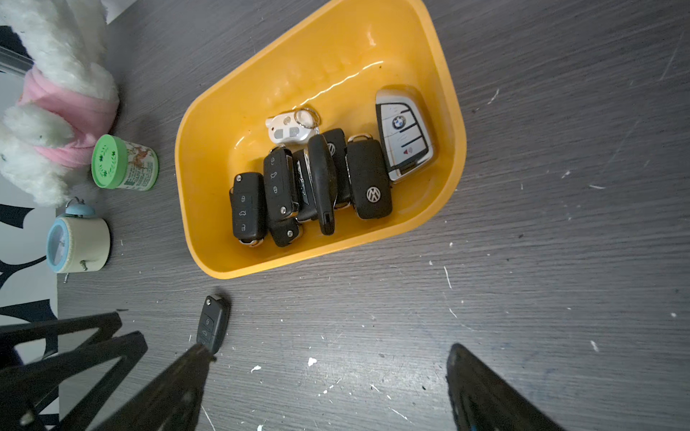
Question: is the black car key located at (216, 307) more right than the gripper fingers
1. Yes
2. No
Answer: 2

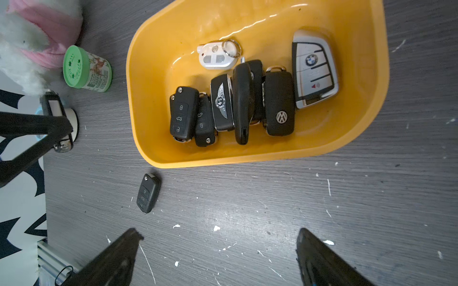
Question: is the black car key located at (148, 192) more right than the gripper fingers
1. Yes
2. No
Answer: 2

